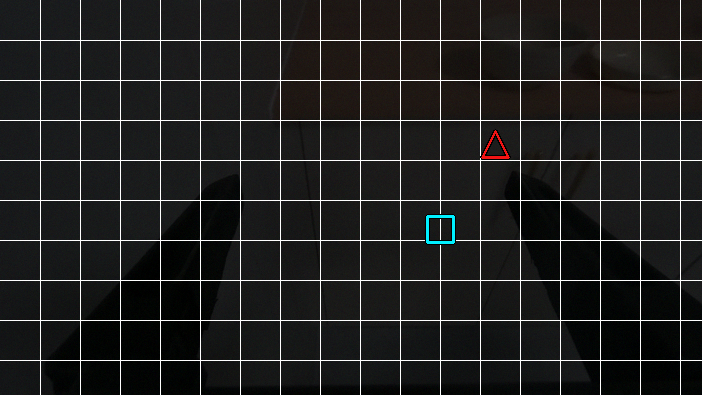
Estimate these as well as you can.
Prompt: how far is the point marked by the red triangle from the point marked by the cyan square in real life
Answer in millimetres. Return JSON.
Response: {"estimate_mm": 189}

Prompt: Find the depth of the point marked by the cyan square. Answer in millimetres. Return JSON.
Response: {"estimate_mm": 629}

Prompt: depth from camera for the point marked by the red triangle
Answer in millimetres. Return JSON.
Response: {"estimate_mm": 500}

